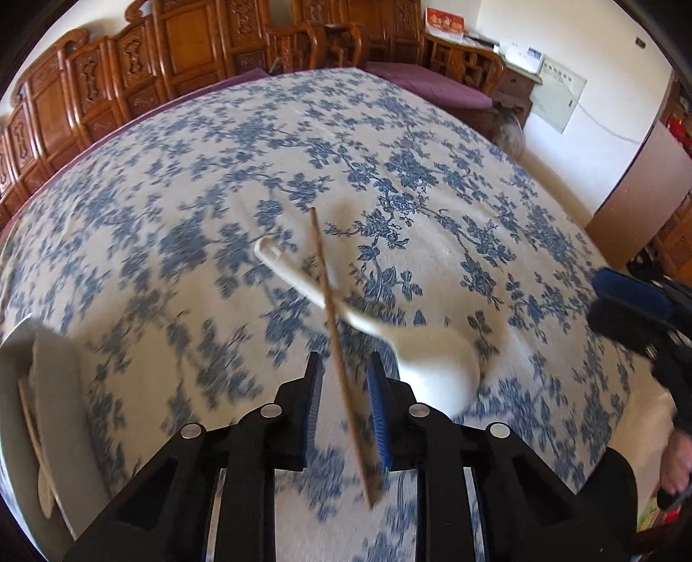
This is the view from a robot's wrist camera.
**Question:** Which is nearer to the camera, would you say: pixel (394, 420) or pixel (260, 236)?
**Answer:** pixel (394, 420)

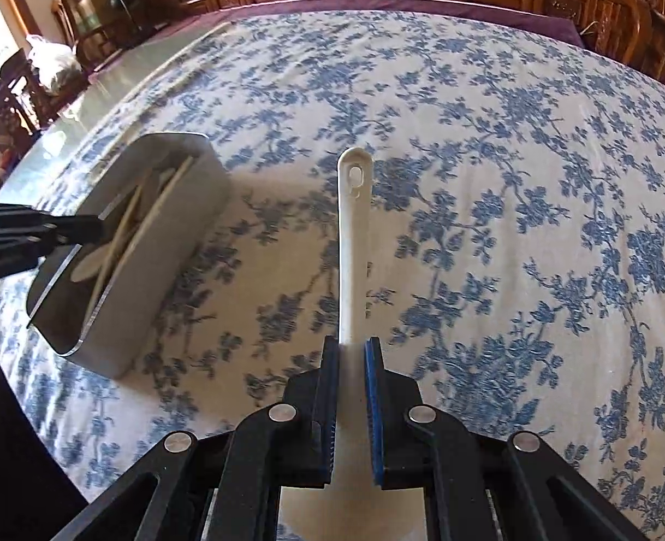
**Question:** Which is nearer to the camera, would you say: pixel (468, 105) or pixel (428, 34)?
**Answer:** pixel (468, 105)

